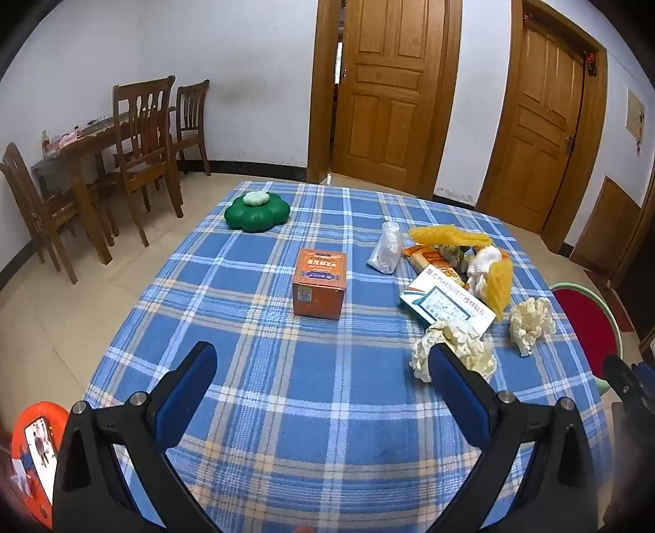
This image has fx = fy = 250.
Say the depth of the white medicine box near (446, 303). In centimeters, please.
About 21.7 cm.
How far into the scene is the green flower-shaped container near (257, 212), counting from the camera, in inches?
About 12.9 in.
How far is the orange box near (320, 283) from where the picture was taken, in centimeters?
About 20.6 cm.
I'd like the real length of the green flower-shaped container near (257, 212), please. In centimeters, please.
About 9.7 cm.
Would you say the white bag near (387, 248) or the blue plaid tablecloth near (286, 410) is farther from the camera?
The white bag.
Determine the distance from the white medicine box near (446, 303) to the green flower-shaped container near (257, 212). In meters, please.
About 0.258 m.
